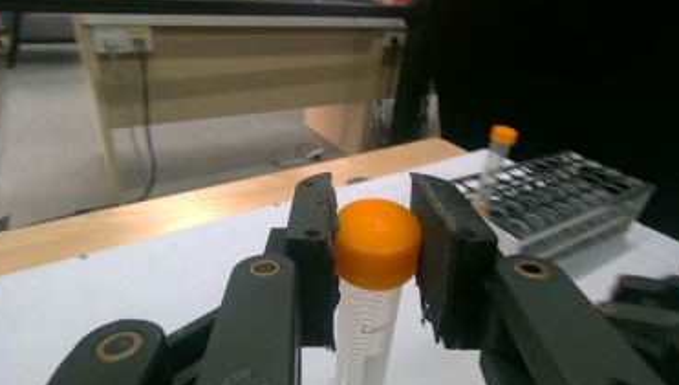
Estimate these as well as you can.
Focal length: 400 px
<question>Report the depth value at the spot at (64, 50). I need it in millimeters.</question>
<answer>3532</answer>
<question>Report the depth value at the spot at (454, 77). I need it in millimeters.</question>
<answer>1482</answer>
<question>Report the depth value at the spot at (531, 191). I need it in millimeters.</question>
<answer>401</answer>
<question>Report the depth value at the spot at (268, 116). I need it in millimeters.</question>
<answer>2593</answer>
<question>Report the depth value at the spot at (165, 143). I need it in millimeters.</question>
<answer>2086</answer>
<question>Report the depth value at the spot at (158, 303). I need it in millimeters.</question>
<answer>319</answer>
